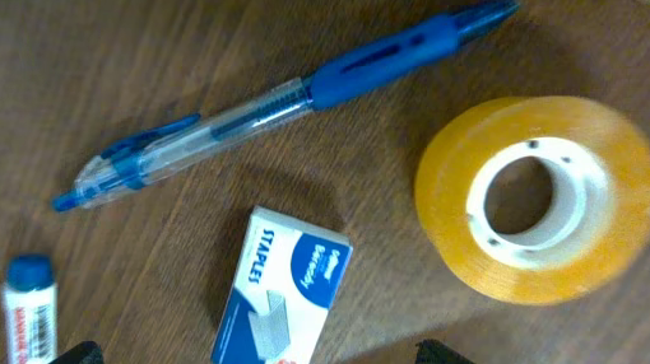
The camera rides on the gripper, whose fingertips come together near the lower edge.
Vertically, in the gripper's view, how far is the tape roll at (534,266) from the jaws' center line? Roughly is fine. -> 11 mm up
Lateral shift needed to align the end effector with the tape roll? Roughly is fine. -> 74 mm right
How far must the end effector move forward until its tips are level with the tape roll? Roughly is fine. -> 23 mm
